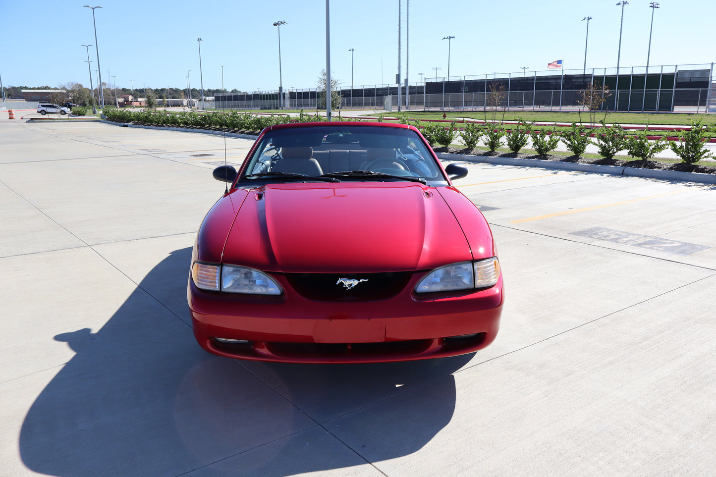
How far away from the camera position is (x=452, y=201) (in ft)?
11.8

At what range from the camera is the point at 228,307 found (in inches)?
110

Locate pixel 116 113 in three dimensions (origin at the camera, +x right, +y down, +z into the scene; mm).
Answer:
(-20354, -10511, 45594)

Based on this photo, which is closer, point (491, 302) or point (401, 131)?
point (491, 302)

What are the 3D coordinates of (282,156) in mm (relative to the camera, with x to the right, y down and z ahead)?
(-615, -672, 4426)

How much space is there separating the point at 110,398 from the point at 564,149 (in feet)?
57.3

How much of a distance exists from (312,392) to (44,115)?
2917 inches

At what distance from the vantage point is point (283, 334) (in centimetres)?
272

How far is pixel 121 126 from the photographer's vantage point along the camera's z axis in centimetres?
4041

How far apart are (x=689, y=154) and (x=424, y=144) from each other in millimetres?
10153

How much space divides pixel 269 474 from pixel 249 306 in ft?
2.61

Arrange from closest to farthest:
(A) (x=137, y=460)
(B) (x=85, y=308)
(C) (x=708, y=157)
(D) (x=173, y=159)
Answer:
(A) (x=137, y=460), (B) (x=85, y=308), (C) (x=708, y=157), (D) (x=173, y=159)

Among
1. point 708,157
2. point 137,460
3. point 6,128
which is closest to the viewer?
point 137,460

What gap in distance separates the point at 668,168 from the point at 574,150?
2.51 m

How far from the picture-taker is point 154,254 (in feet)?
19.5

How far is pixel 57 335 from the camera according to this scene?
392cm

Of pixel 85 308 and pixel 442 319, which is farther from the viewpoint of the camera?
pixel 85 308

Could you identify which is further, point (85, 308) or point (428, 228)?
point (85, 308)

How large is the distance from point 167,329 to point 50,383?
36.3 inches

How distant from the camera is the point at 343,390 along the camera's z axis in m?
3.20

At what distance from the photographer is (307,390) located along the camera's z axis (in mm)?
3186

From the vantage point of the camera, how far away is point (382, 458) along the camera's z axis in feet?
8.44

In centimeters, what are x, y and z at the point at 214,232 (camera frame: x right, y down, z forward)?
(-84, -4, 318)
